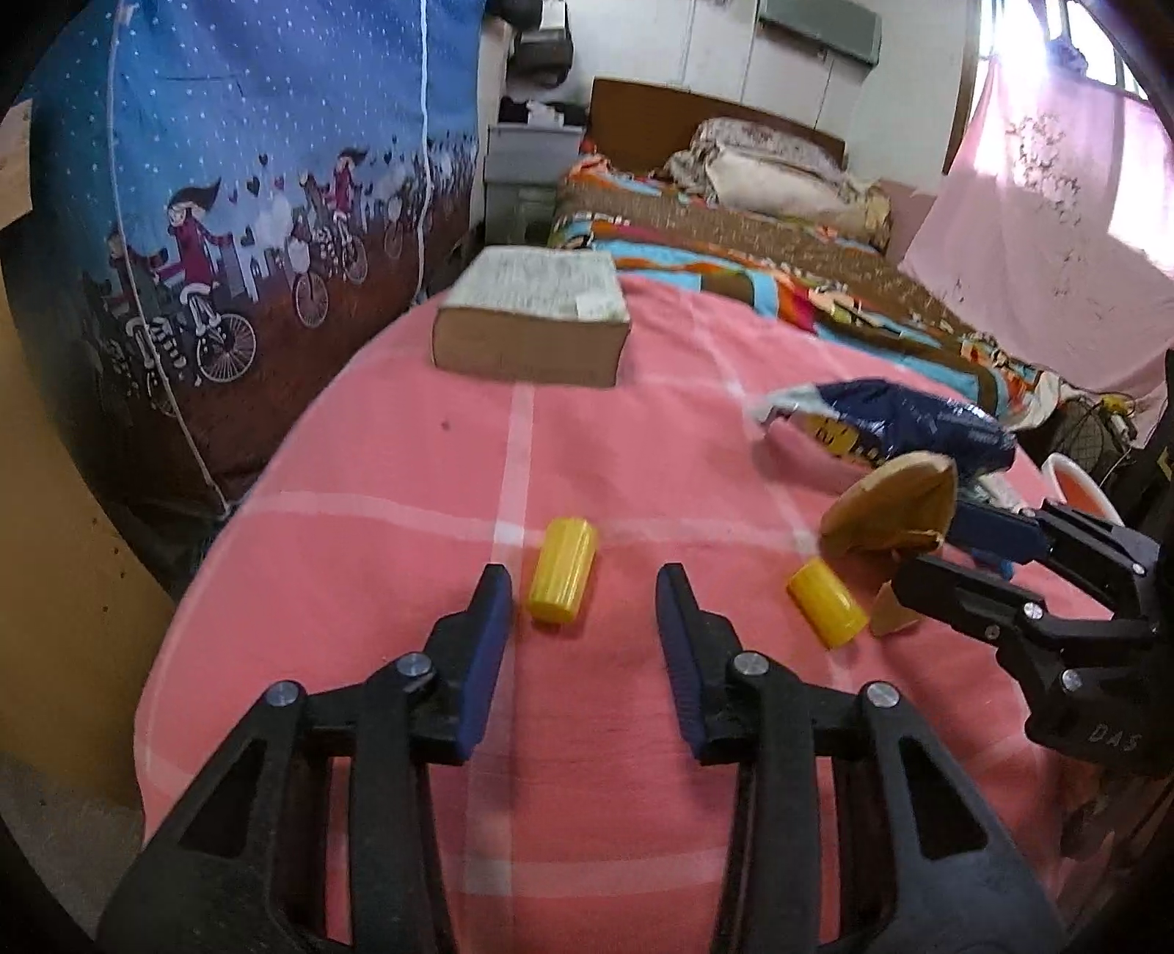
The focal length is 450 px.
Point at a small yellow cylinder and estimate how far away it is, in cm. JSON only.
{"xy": [569, 544], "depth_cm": 12.5}
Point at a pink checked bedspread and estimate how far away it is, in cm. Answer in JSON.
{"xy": [585, 829], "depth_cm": 7.7}
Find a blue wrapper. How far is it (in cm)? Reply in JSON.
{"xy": [870, 419], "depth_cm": 15.7}
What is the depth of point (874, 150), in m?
1.551
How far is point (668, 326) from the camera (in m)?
0.267
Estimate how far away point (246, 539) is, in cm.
12.0
